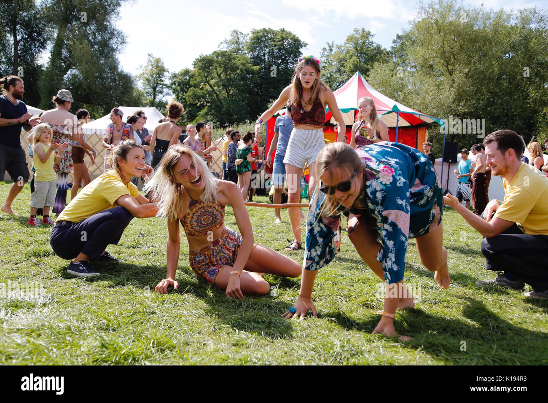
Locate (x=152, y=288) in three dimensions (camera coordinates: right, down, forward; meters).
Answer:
(-1.06, 0.76, 3.28)

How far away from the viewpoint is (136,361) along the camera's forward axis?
196 centimetres

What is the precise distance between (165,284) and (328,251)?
4.69 feet

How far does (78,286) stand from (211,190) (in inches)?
56.0

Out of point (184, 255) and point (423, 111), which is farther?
point (423, 111)

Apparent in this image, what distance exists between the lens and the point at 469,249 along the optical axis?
550 cm

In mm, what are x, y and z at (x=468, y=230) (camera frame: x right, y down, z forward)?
(3835, 571, 7383)

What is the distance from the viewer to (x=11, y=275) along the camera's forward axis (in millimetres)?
3420

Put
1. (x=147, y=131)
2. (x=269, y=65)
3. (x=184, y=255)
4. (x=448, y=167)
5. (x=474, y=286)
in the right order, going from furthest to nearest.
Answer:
(x=269, y=65)
(x=448, y=167)
(x=147, y=131)
(x=184, y=255)
(x=474, y=286)

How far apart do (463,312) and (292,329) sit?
141cm

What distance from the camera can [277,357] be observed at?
203cm

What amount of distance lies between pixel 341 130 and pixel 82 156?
5.09 metres

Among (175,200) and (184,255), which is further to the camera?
(184,255)

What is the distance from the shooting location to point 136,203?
11.6ft

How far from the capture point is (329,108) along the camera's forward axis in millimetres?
4523

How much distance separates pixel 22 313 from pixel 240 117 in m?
42.4

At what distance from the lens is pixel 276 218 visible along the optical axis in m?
7.41

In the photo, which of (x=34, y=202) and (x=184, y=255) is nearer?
(x=184, y=255)

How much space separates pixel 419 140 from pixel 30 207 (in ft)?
49.0

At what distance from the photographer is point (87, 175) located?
7.22 m

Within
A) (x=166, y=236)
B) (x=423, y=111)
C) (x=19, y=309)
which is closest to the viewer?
(x=19, y=309)

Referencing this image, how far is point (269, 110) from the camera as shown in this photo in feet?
15.8

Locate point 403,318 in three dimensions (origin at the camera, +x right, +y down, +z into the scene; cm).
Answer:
(94, 85, 271)
